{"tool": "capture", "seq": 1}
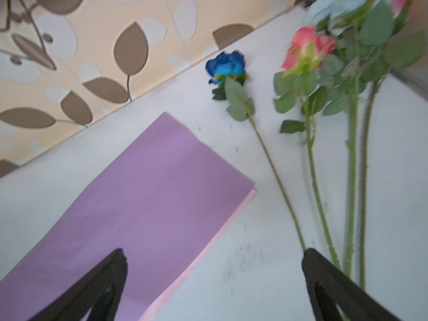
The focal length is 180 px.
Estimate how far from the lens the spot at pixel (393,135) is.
~222 millimetres
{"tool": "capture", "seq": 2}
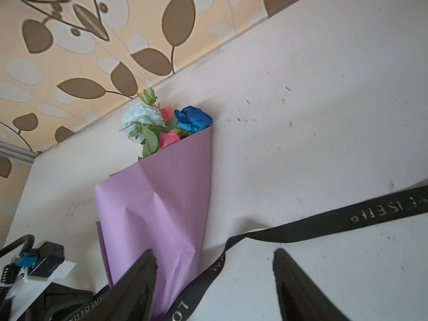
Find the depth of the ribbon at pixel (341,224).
~216 millimetres
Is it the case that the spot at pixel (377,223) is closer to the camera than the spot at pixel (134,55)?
yep
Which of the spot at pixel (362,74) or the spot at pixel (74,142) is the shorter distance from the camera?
the spot at pixel (362,74)
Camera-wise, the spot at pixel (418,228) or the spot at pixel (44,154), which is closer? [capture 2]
the spot at pixel (418,228)
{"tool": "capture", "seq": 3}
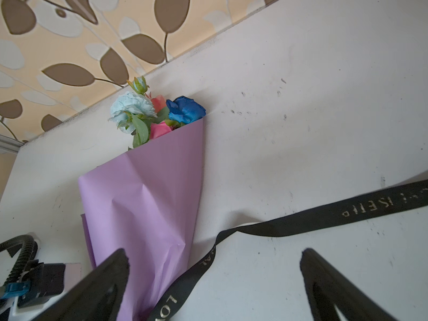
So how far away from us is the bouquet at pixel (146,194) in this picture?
~230 millimetres
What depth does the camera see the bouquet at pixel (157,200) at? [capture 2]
~240 millimetres
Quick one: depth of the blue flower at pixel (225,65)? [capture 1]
~313 millimetres
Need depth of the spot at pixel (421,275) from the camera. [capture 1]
~168 millimetres
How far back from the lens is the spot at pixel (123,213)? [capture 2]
~226 millimetres
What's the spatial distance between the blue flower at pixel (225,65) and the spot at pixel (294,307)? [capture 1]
~330 millimetres
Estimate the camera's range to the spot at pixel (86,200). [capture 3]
~210 millimetres
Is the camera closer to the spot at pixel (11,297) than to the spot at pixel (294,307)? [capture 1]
nope
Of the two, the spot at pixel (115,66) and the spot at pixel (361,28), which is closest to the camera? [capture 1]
the spot at pixel (361,28)
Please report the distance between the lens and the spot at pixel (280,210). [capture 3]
~242 millimetres
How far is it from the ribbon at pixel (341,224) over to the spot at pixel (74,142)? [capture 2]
~727 millimetres
